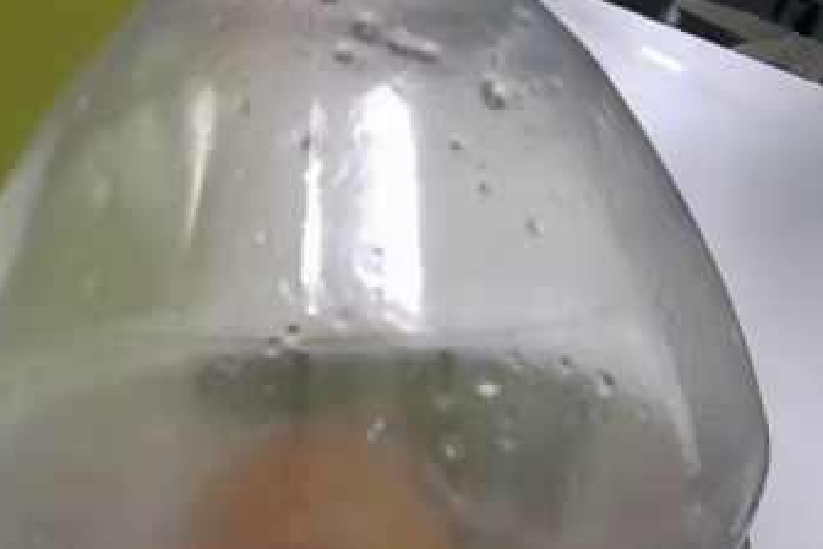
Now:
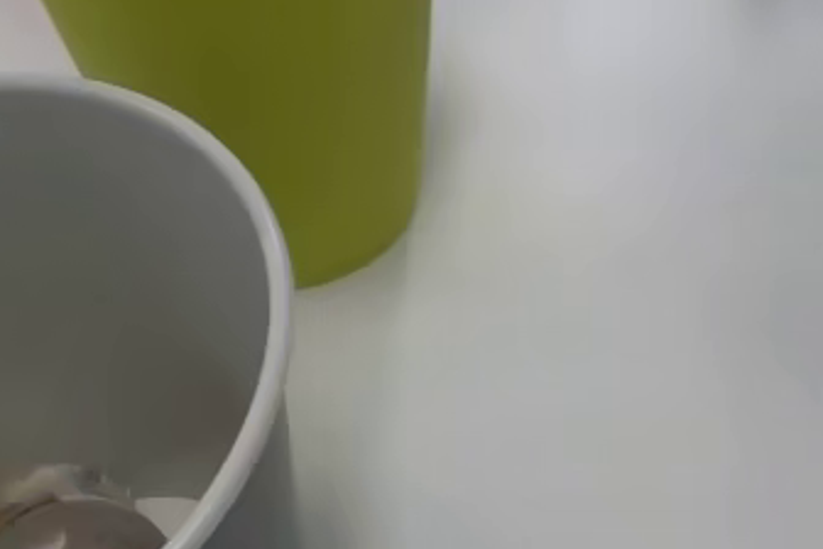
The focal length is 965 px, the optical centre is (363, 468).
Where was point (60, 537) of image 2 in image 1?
out of view
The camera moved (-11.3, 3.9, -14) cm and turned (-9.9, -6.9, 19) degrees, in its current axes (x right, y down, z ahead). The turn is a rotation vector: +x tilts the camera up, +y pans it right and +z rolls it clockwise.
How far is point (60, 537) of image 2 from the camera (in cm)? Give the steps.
In image 1: out of view, so can't triangulate
Depth by eye ≈ 40.2 cm
